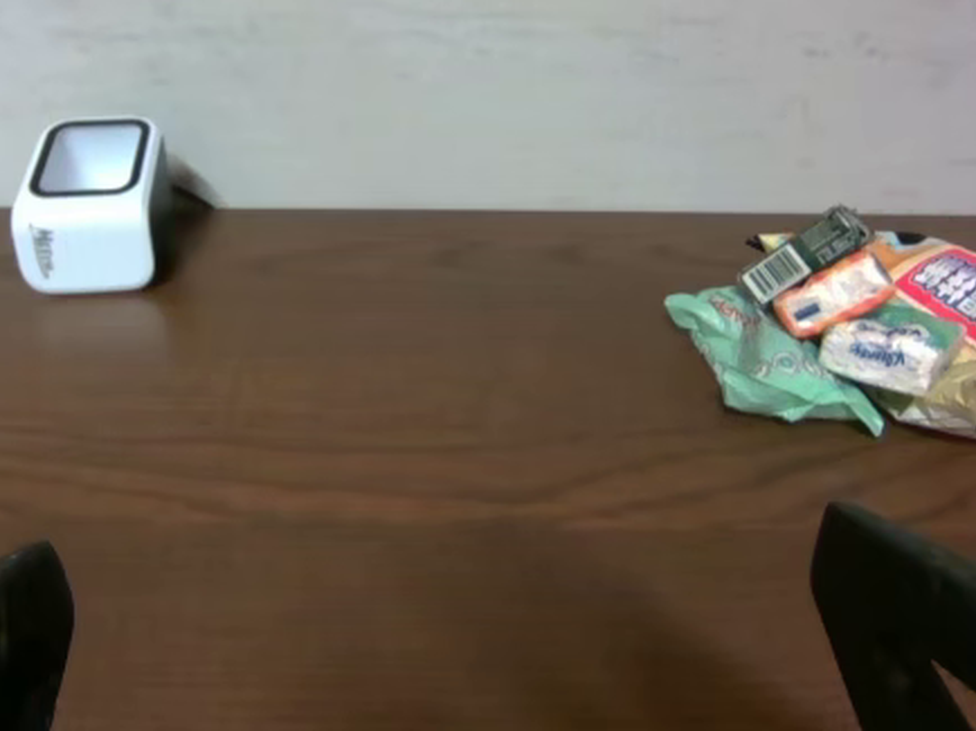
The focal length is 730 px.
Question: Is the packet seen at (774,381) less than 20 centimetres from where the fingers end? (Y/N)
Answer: N

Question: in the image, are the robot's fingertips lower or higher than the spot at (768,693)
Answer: higher

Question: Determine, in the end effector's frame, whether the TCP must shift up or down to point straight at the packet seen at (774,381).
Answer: down

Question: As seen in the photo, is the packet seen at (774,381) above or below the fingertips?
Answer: above

